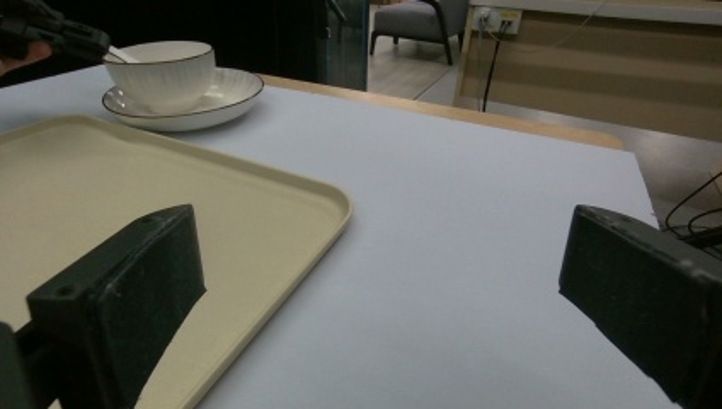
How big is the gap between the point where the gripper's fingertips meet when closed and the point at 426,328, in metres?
0.111

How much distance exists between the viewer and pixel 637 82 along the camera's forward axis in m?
1.264

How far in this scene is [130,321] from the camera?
0.062 meters

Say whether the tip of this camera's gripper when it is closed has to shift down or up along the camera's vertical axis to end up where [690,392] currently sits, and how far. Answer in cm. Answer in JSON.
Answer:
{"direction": "down", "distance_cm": 2.4}

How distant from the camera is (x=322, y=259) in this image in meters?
0.249

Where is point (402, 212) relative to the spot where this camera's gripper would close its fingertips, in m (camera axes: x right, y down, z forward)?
(0.025, -0.003, 0.180)

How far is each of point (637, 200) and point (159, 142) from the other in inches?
17.32

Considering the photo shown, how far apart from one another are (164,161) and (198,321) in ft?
0.669

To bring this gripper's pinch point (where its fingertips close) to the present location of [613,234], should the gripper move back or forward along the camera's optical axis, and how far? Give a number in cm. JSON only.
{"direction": "back", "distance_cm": 3.3}

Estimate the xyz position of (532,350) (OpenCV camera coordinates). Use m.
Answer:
(0.089, 0.075, 0.190)

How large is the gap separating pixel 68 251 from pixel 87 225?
28 mm

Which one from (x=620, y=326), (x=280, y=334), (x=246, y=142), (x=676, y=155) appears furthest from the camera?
(x=676, y=155)

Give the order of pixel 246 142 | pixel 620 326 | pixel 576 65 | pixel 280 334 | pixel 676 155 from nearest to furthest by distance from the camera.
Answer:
pixel 620 326 < pixel 280 334 < pixel 246 142 < pixel 576 65 < pixel 676 155

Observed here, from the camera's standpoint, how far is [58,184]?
31.4 centimetres

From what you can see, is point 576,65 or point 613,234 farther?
point 576,65

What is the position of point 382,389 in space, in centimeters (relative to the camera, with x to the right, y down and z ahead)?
(1.1, 8.7, 17.4)

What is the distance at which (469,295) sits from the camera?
221 millimetres

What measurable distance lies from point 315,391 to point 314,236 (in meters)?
0.111

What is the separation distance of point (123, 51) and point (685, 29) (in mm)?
1509

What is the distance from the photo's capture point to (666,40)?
1168 millimetres

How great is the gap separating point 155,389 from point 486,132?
0.385 metres

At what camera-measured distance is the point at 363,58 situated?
6.715ft

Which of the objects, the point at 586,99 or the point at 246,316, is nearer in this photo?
the point at 246,316

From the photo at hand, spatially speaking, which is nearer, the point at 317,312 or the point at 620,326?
the point at 620,326

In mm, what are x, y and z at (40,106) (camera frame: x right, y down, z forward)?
(-403, -125, 463)

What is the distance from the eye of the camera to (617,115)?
1.346 m

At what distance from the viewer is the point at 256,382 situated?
0.178 meters
